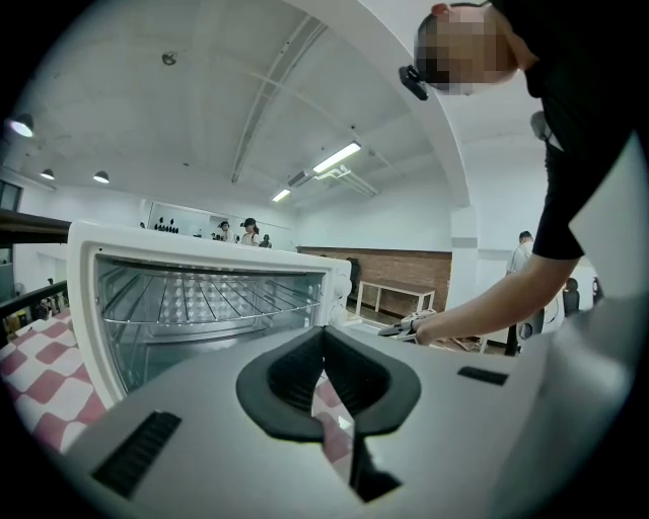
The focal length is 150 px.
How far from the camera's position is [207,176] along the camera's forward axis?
441.0cm

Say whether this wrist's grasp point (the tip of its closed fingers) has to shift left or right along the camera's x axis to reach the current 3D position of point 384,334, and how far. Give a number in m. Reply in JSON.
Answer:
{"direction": "right", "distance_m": 0.181}

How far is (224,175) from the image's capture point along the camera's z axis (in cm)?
469.1

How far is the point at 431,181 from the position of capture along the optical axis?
2.48m

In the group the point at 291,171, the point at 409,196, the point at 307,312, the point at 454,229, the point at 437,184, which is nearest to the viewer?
the point at 307,312

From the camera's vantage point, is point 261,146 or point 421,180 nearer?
point 421,180

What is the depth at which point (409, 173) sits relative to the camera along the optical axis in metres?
2.86

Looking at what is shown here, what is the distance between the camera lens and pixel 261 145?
10.010 feet

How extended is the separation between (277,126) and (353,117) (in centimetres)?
148.3

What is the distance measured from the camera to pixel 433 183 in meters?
2.45

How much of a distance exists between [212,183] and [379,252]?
602.0 cm

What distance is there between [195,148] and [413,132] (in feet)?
17.03

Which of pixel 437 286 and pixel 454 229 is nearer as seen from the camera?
pixel 454 229

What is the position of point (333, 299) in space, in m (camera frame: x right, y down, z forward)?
(0.022, 0.092, 0.303)

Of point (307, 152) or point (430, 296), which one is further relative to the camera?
point (307, 152)

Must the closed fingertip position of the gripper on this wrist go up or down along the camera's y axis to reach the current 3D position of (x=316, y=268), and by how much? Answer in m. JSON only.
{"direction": "up", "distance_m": 0.029}

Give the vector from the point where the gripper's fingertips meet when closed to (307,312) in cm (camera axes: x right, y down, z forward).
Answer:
(-3.9, 6.9, 20.0)

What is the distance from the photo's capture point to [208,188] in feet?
14.88

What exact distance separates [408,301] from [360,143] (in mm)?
3101

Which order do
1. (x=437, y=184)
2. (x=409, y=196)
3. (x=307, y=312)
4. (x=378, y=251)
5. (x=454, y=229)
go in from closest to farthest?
(x=307, y=312) < (x=454, y=229) < (x=437, y=184) < (x=409, y=196) < (x=378, y=251)

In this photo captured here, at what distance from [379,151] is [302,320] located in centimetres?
341.8

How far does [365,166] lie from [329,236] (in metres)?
2.35

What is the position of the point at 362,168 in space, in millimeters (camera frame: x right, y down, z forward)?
(943, -2023, 3269)

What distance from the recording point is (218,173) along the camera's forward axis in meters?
4.54

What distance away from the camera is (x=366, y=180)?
11.904ft

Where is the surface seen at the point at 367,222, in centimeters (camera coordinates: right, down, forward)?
(113.7, -81.0, 372.6)

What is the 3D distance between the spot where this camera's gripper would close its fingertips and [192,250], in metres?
0.15
